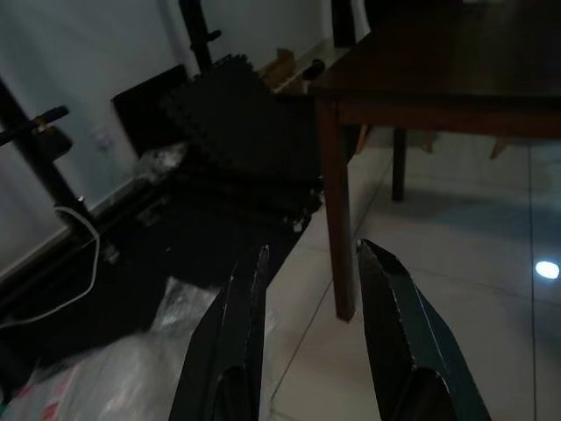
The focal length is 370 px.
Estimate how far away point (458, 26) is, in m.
0.849
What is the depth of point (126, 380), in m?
0.644
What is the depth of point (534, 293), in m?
1.057
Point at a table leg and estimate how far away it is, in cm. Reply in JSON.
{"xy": [334, 157], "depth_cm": 73.8}
